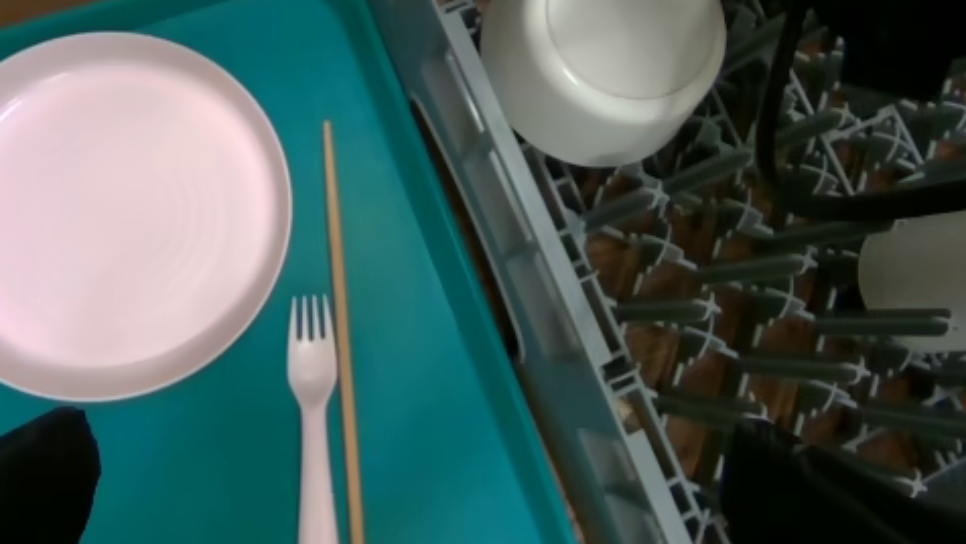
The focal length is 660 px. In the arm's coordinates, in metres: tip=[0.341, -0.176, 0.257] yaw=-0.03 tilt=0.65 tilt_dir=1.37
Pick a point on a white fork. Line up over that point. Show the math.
White fork: at (313, 433)
Going straight down, the gripper lands at: (345, 365)
Gap right in the picture ≈ -0.015 m
Gap up in the picture ≈ -0.032 m
Picture right, in the arm's axes = (cos(yaw), sin(yaw)) = (cos(-0.03), sin(-0.03)) = (1.000, -0.030)
Picture up, in the arm's axes = (-sin(yaw), cos(yaw)) = (0.030, 1.000)
Move = gap right · picture right + gap up · picture up = -0.015 · (1.000, -0.030) + (-0.032) · (0.030, 1.000) = (-0.016, -0.032) m
New position = tip + move = (0.341, -0.176) + (-0.016, -0.032) = (0.325, -0.208) m
Distance to move = √((-0.016)² + (-0.032)²) = 0.036 m
Lined up before moving (within 0.02 m)? 0.036 ≥ 0.02, so no
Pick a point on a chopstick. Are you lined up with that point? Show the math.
Chopstick: at (343, 331)
Going straight down, the gripper lands at: (345, 365)
Gap right in the picture ≈ -0.001 m
Gap up in the picture ≈ 0.017 m
Picture right, in the arm's axes = (cos(yaw), sin(yaw)) = (cos(-0.03), sin(-0.03)) = (1.000, -0.030)
Picture up, in the arm's axes = (-sin(yaw), cos(yaw)) = (0.030, 1.000)
Move = gap right · picture right + gap up · picture up = -0.001 · (1.000, -0.030) + 0.017 · (0.030, 1.000) = (0.000, 0.017) m
New position = tip + move = (0.341, -0.176) + (0.000, 0.017) = (0.341, -0.159) m
Distance to move = √(0.000² + 0.017²) = 0.017 m
Lined up (within 0.02 m)? 0.017 < 0.02, so yes
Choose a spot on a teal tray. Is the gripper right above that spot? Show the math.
Teal tray: at (167, 473)
Going straight down, the gripper lands at: (345, 365)
Gap right in the picture ≈ -0.086 m
Gap up in the picture ≈ -0.054 m
Picture right, in the arm's axes = (cos(yaw), sin(yaw)) = (cos(-0.03), sin(-0.03)) = (1.000, -0.030)
Picture up, in the arm's axes = (-sin(yaw), cos(yaw)) = (0.030, 1.000)
Move = gap right · picture right + gap up · picture up = -0.086 · (1.000, -0.030) + (-0.054) · (0.030, 1.000) = (-0.088, -0.051) m
New position = tip + move = (0.341, -0.176) + (-0.088, -0.051) = (0.253, -0.227) m
Distance to move = √((-0.088)² + (-0.051)²) = 0.102 m
Lined up (within 0.02 m)? 0.102 ≥ 0.02, so no
